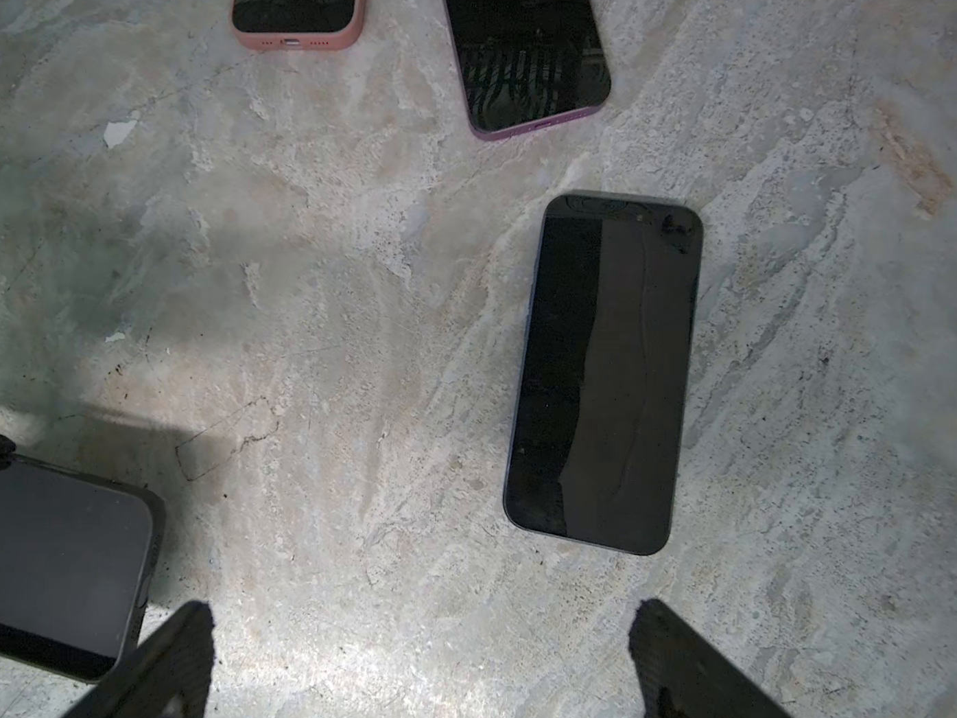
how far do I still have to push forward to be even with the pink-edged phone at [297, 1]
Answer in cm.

24.7 centimeters

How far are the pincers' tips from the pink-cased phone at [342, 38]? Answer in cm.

26.7 centimeters

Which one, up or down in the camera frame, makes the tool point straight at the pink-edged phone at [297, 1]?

Up

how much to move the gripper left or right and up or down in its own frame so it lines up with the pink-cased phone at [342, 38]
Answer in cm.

3.7 centimeters to the left / 12.1 centimeters up

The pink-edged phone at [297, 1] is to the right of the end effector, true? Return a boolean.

False

